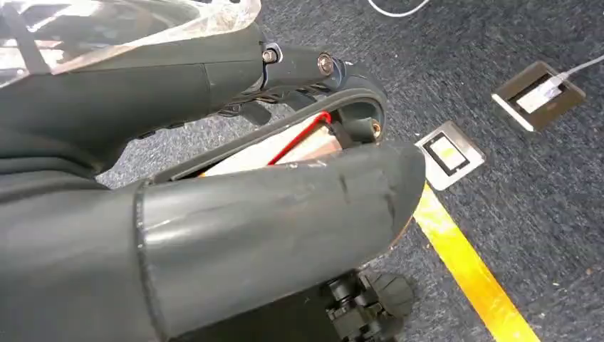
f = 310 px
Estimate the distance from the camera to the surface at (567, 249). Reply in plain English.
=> The image puts the surface at (567, 249) at a depth of 516 millimetres.
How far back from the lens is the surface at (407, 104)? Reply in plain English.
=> The surface at (407, 104) sits 703 millimetres from the camera.
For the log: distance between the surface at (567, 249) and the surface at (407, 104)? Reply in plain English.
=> A straight line from the surface at (567, 249) to the surface at (407, 104) would be 406 millimetres long.
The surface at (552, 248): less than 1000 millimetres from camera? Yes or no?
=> yes
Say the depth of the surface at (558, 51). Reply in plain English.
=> Judging by eye, the surface at (558, 51) is 611 millimetres from the camera.
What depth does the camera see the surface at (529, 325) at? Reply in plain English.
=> Judging by eye, the surface at (529, 325) is 506 millimetres from the camera.
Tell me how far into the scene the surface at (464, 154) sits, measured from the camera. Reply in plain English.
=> From where the picture was taken, the surface at (464, 154) is about 622 millimetres away.
